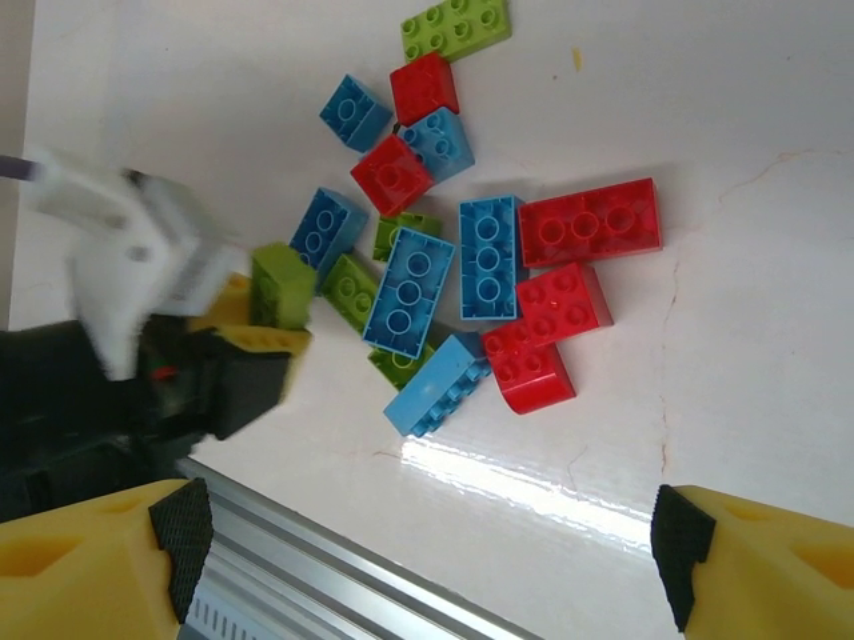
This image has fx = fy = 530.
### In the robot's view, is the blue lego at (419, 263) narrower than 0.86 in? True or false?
false

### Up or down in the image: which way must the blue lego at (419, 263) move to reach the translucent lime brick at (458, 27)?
up

